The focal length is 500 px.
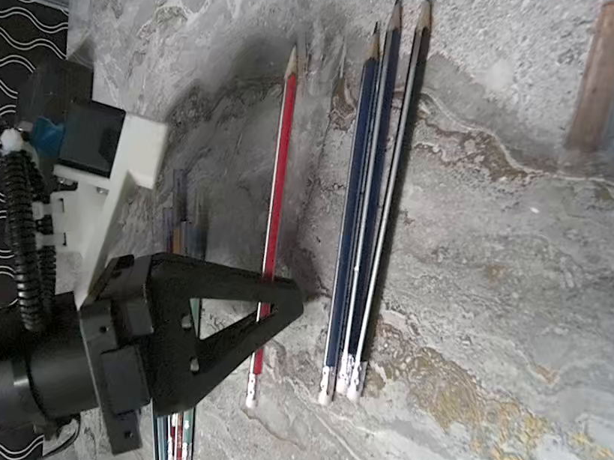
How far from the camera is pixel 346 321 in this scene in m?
0.258

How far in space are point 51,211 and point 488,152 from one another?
20.0cm

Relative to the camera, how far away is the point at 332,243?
27.9 cm

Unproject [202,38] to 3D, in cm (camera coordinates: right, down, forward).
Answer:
(-9.1, -15.2, 42.2)

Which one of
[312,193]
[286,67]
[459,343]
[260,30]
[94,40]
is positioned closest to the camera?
[459,343]

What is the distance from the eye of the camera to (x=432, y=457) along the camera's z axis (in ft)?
0.722

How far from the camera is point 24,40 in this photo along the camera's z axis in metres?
0.818

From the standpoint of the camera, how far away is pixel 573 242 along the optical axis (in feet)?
0.603

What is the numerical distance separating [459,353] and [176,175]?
296mm

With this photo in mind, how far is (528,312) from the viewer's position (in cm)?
19.4

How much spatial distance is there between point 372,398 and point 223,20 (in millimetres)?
292

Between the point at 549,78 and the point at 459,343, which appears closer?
the point at 549,78

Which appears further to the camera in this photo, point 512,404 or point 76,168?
point 76,168

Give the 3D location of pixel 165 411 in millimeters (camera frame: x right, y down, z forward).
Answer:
(-73, 85, 250)

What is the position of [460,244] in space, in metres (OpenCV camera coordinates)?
(0.064, 0.005, 0.218)

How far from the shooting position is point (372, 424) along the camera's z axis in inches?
9.72

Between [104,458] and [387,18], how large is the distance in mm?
484

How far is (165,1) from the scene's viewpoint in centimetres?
49.0

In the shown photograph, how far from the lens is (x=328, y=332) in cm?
26.8

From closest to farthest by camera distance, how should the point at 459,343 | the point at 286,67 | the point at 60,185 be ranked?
the point at 459,343
the point at 60,185
the point at 286,67

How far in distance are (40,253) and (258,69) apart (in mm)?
191

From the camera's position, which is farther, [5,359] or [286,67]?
[286,67]

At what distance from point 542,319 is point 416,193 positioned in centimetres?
7.6
